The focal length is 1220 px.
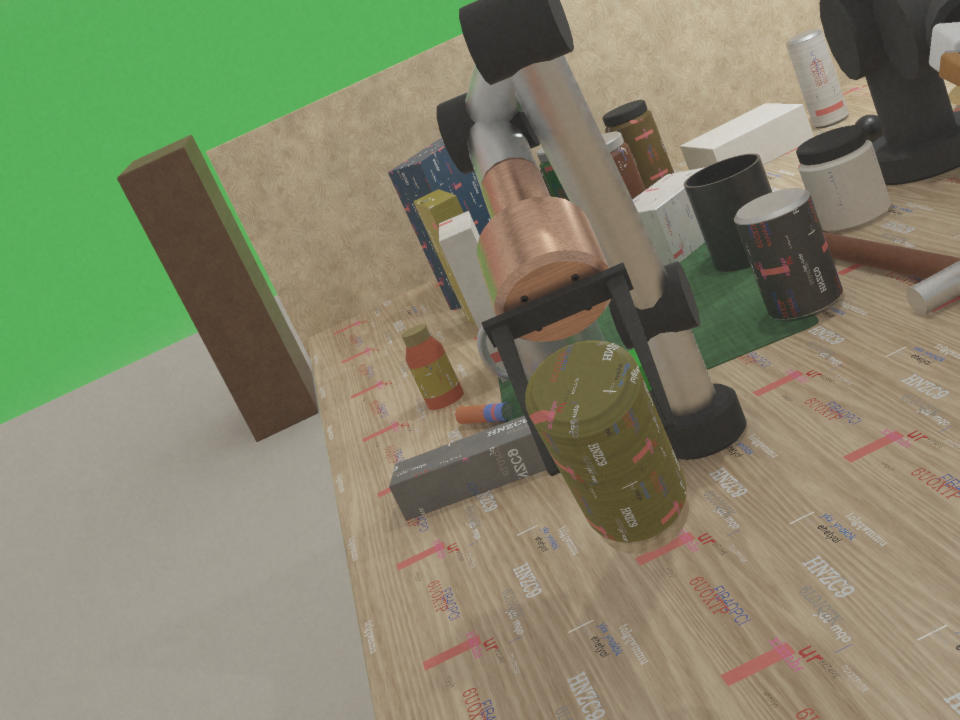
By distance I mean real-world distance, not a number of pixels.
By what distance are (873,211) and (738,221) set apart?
0.809ft

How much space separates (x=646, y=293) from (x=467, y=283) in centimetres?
38.9

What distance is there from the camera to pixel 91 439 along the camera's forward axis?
4.819 m

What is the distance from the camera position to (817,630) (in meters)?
0.729

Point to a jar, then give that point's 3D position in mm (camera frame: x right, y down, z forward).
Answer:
(640, 139), at (234, -321, 1775)

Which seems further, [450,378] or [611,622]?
[450,378]

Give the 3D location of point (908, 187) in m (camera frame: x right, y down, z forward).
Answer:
(0.486, -0.196, 1.383)

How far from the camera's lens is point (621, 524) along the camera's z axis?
26.76 inches

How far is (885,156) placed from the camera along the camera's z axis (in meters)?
1.403

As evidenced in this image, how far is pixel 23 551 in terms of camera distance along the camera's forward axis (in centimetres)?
386.6

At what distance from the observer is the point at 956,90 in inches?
62.23

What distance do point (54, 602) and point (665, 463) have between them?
3019 millimetres

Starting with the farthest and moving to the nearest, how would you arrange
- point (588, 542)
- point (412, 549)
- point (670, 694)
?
point (412, 549) > point (588, 542) > point (670, 694)

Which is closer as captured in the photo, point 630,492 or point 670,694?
point 630,492

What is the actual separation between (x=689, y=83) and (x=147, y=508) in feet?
8.029

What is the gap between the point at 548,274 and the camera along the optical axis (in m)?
0.744

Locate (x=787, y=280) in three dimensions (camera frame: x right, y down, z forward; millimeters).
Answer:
(289, -75, 1144)

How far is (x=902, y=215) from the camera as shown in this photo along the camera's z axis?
1.309 meters

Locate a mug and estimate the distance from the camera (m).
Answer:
(725, 205), 1.331 m
